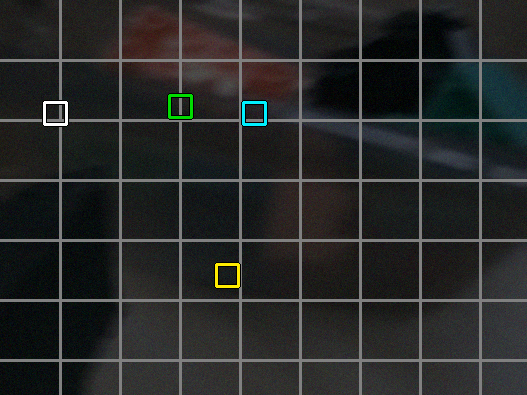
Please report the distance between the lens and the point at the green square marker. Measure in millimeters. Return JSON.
{"value_mm": 124}
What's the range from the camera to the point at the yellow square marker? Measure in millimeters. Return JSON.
{"value_mm": 238}
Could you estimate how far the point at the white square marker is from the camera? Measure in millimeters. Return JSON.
{"value_mm": 126}
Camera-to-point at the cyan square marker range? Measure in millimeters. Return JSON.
{"value_mm": 124}
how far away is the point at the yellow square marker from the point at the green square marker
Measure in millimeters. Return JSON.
{"value_mm": 120}
